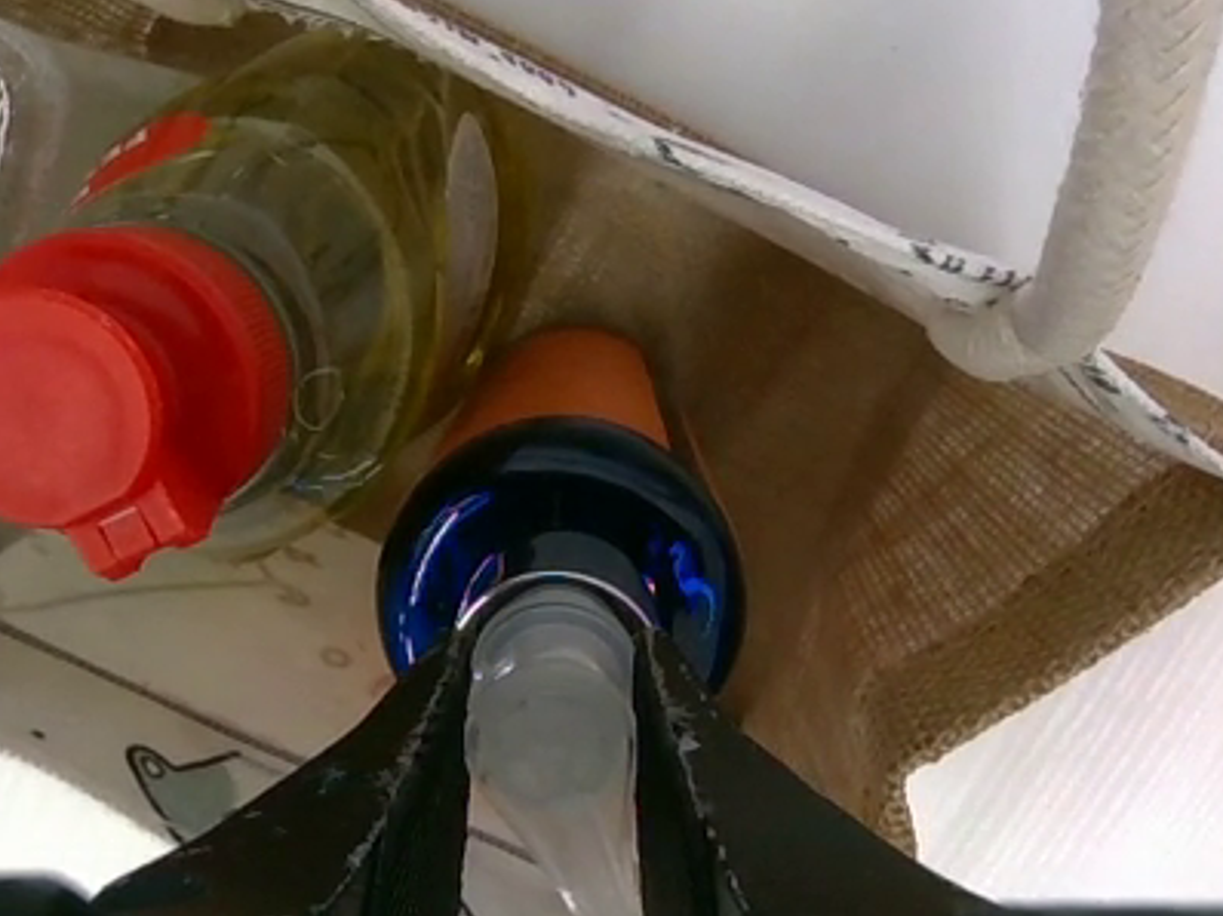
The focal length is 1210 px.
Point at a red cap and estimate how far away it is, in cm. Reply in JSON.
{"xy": [106, 388], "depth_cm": 10.0}
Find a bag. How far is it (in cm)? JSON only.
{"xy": [960, 536], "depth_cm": 21.4}
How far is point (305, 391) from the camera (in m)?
0.129
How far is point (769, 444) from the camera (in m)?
0.306
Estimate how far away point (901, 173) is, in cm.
29.2
